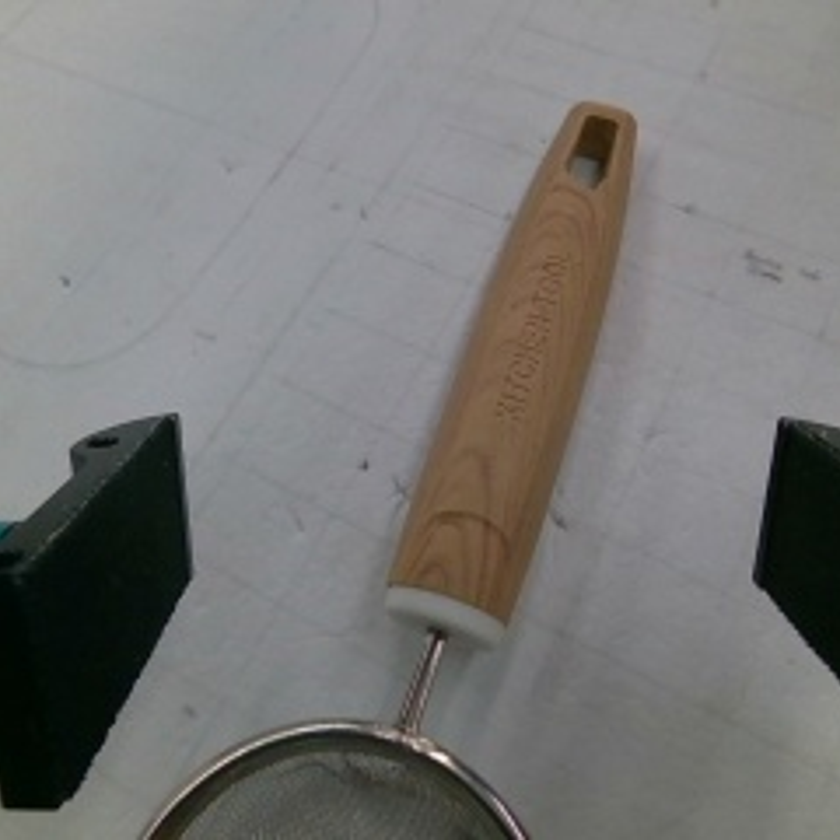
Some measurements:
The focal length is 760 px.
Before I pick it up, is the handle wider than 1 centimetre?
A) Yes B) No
A
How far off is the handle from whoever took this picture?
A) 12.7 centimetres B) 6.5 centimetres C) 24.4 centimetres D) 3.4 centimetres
A
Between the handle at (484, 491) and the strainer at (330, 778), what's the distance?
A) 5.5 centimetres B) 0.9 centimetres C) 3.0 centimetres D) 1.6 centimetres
A
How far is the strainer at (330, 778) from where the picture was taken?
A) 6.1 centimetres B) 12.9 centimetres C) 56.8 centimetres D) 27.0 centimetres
B
